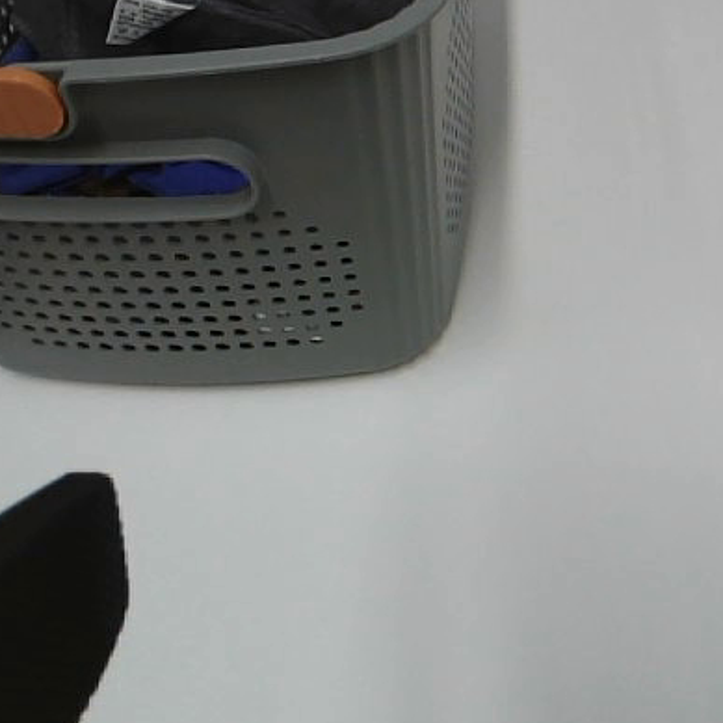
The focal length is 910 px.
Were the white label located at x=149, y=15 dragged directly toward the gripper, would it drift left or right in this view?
right
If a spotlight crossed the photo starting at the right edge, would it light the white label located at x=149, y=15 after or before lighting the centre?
after
